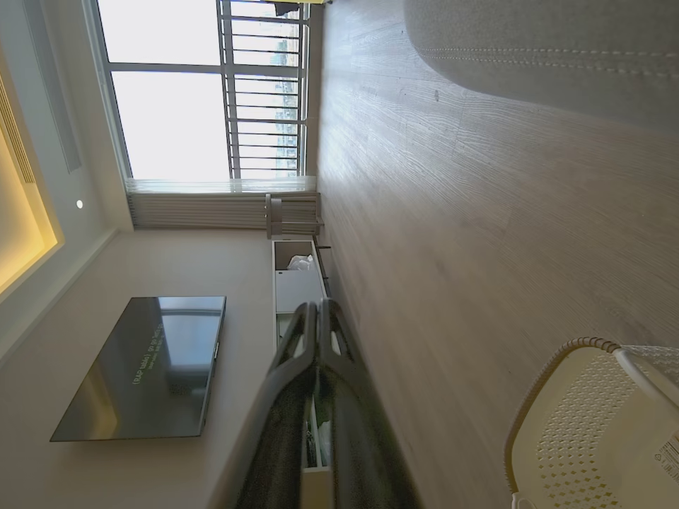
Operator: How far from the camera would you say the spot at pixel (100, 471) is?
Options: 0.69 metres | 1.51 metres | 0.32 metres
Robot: 1.51 metres
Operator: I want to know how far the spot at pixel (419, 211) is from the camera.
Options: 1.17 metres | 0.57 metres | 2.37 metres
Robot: 1.17 metres
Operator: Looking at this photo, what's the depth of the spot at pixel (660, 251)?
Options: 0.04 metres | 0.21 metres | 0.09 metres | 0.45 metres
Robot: 0.45 metres
